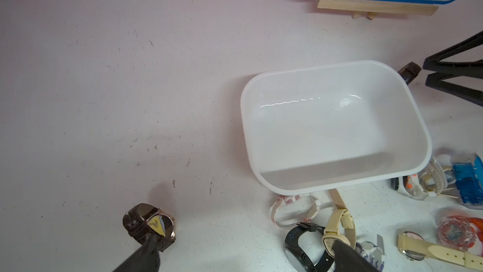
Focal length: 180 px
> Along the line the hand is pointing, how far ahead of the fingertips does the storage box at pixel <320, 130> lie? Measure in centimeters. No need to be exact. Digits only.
23
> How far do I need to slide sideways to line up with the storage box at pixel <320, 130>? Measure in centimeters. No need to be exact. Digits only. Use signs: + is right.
+13
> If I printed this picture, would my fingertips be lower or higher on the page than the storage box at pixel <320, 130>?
lower
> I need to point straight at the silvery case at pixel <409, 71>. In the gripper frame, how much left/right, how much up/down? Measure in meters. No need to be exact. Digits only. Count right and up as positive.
+0.27, +0.06
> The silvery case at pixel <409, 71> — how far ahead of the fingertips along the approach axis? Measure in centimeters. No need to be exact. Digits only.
25
